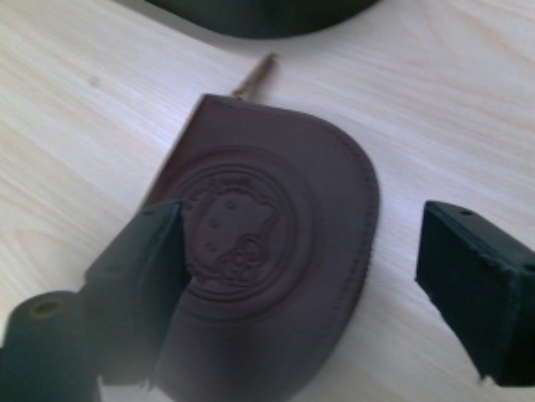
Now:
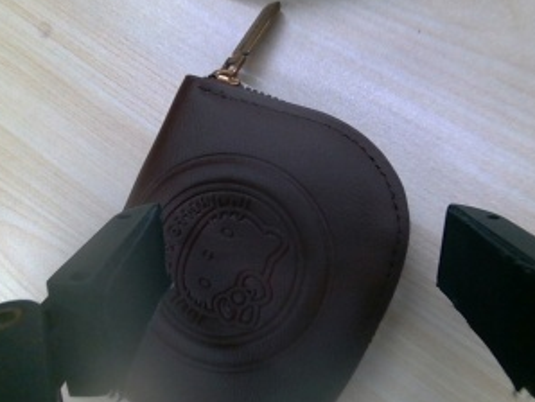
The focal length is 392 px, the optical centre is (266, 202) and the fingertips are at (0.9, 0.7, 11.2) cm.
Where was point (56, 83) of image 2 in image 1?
[97, 119]
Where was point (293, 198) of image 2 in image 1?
[285, 176]
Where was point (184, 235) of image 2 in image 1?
[194, 210]
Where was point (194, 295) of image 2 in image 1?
[201, 258]
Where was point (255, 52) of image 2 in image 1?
[256, 88]
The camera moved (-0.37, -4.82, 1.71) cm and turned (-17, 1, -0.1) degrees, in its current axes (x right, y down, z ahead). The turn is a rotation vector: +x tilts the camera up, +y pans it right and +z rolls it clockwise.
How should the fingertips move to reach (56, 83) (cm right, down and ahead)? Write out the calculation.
Match in image 1: (97, 119)
Lens distortion: small
With the camera's turn undone = (97, 119) rotated by (17, -1, 0.1) degrees = (68, -17)
Parallax in y = -17 - 83 = -100 px
Pixels from centre = -17 - 202 = -219 px
Depth = (focal length × move down - pixels from centre × move ahead) / parallax = (392 × (-4.82) - (-219) × 1.71) / (-100) = (-1889.44 - (-374.49)) / (-100) = -1514.95 / (-100) = 15.1 cm
Right of the camera = (x - centre x) × depth / focal length = (56 - 266) × 15.1 / 392 = -8.1 cm
Down from the camera = (y - centre y) × depth / focal length = (83 - 202) × 15.1 / 392 = -4.6 cm
From the fingertips = (right, down, depth) - fingertips = (-8.1, -4.6, 15.1) - (0.9, 0.7, 11.2) = (-9.0, -5.3, 3.9) cm
Would closing now pinch that exact spot? no
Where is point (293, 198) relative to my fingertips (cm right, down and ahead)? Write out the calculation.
Match in image 1: (285, 176)
Lens distortion: small
With the camera's turn undone = (285, 176) rotated by (17, -1, 0.1) degrees = (279, 53)
Parallax in y = 53 - 198 = -145 px
Pixels from centre = 53 - 202 = -149 px
Depth = (focal length × move down - pixels from centre × move ahead) / parallax = (392 × (-4.82) - (-149) × 1.71) / (-145) = (-1889.44 - (-254.79)) / (-145) = -1634.65 / (-145) = 11.3 cm
Right of the camera = (x - centre x) × depth / focal length = (293 - 266) × 11.3 / 392 = 0.8 cm
Down from the camera = (y - centre y) × depth / focal length = (198 - 202) × 11.3 / 392 = -0.1 cm
From the fingertips = (right, down, depth) - fingertips = (0.8, -0.1, 11.3) - (0.9, 0.7, 11.2) = (-0.1, -0.8, 0.1) cm
Would closing now pinch that exact spot? yes
